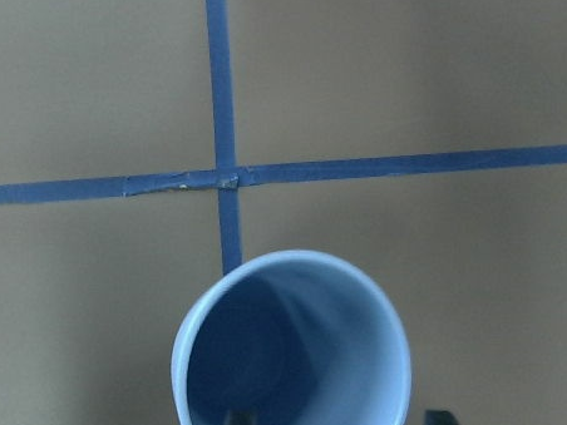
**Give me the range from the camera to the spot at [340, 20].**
Estimated at 32.4 cm.

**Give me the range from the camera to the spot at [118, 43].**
Estimated at 31.1 cm.

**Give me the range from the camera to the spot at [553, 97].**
Estimated at 33.7 cm.

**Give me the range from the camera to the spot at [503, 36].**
Estimated at 33.5 cm.

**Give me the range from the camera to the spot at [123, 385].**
Estimated at 30.3 cm.

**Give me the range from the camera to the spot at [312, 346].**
Estimated at 28.5 cm.

